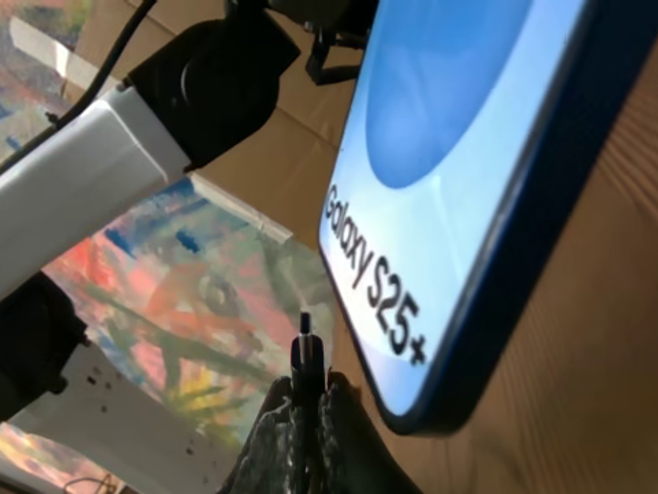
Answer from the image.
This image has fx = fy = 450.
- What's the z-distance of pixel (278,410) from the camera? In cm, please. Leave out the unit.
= 7.5
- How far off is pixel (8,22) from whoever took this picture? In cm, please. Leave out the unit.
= 69.4
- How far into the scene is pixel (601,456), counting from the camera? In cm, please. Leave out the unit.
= 32.6
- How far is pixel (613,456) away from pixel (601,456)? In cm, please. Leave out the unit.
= 0.8
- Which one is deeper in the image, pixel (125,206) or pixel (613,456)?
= pixel (613,456)
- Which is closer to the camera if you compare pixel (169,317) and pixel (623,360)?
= pixel (623,360)
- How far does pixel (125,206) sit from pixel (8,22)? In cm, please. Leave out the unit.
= 70.7
